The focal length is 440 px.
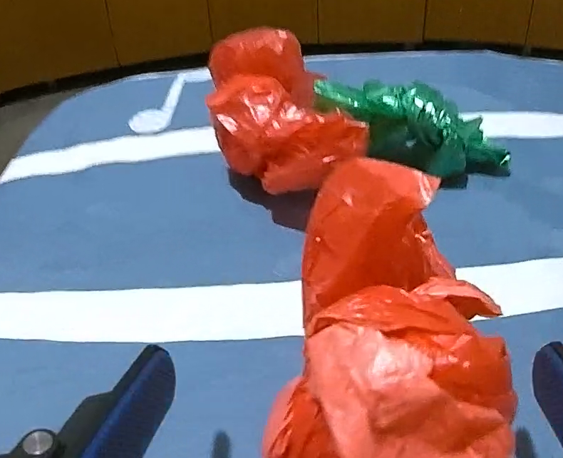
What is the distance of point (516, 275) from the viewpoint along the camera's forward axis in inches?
6.96

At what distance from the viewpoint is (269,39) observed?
0.214 metres

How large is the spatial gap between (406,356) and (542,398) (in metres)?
0.044

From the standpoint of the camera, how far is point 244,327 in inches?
6.93

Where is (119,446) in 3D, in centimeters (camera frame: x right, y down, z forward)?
(-3.6, 4.5, 7.9)

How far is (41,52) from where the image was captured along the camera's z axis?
145.7 cm

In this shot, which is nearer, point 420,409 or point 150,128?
point 420,409

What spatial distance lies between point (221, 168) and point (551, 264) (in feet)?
0.612

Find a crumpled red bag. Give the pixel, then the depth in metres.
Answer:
(395, 420), 0.082 metres

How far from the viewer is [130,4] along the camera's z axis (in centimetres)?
135.0

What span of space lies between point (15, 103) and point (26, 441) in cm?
204.7

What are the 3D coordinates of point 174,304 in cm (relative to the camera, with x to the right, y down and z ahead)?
(-4.8, 3.3, 18.8)

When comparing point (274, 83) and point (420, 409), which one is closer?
point (420, 409)

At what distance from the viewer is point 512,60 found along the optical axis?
13.01 inches

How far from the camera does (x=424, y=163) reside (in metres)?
0.221

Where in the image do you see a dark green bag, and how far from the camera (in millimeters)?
(423,120), 205 millimeters

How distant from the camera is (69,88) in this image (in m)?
1.632

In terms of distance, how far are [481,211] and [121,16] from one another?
5.115ft

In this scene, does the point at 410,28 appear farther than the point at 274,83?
Yes
